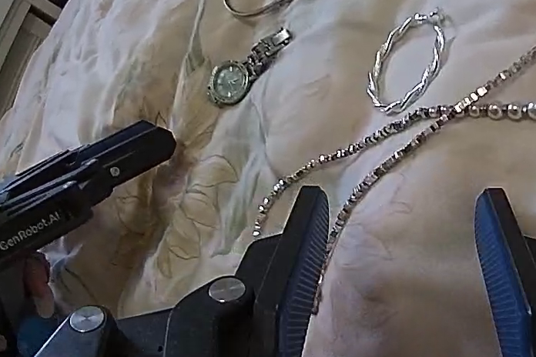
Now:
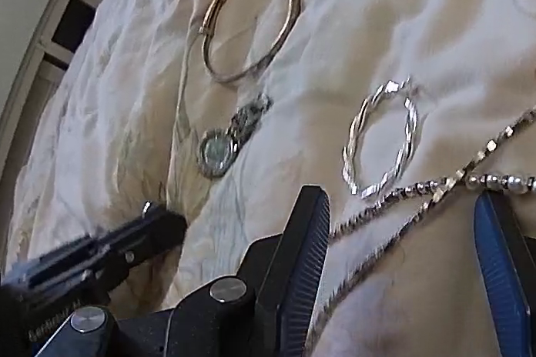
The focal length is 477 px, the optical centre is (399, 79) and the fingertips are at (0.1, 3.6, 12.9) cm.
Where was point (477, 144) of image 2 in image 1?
[499, 65]
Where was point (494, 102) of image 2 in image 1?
[517, 25]
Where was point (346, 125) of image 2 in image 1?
[373, 52]
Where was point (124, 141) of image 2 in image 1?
[129, 69]
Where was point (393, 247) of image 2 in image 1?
[412, 150]
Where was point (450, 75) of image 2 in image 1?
[475, 5]
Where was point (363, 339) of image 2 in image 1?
[377, 233]
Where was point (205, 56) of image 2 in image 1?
out of view
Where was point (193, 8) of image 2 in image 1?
out of view
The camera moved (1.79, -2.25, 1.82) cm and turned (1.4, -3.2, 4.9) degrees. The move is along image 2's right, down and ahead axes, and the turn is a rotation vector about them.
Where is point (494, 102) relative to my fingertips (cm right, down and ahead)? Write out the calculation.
Same point in image 1: (517, 25)
Lens distortion: small
Without the rotation = (517, 25) rotated by (-1.4, 3.2, -4.9) degrees = (541, 25)
Shift in y = 25 - 102 = -77 px
Pixels from centre = 25 - 79 = -54 px
Depth = (focal length · move down - pixels from centre · move ahead) / shift = (477 · (-2.25) - (-54) · 1.82) / (-77) = (-1073.25 - (-98.28)) / (-77) = -974.97 / (-77) = 12.7 cm
Right of the camera = (x - centre x) · depth / focal length = (494 - 399) · 12.7 / 477 = 2.5 cm
Down from the camera = (y - centre y) · depth / focal length = (102 - 79) · 12.7 / 477 = 0.6 cm
Offset = (right, down, depth) - fingertips = (2.5, 0.6, 12.7) - (0.1, 3.6, 12.9) = (2.4, -3.0, -0.2) cm
If I closed now, would that point be between the fingertips? no
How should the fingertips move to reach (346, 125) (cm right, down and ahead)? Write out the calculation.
Same point in image 1: (373, 52)
Lens distortion: small
Without the rotation = (373, 52) rotated by (-1.4, 3.2, -4.9) degrees = (398, 65)
Shift in y = 65 - 125 = -60 px
Pixels from centre = 65 - 79 = -14 px
Depth = (focal length · move down - pixels from centre · move ahead) / shift = (477 · (-2.25) - (-14) · 1.82) / (-60) = (-1073.25 - (-25.48)) / (-60) = -1047.77 / (-60) = 17.5 cm
Right of the camera = (x - centre x) · depth / focal length = (346 - 399) · 17.5 / 477 = -1.9 cm
Down from the camera = (y - centre y) · depth / focal length = (125 - 79) · 17.5 / 477 = 1.7 cm
Offset = (right, down, depth) - fingertips = (-1.9, 1.7, 17.5) - (0.1, 3.6, 12.9) = (-2.0, -1.9, 4.6) cm
If I closed now, would that point be between the fingertips? no
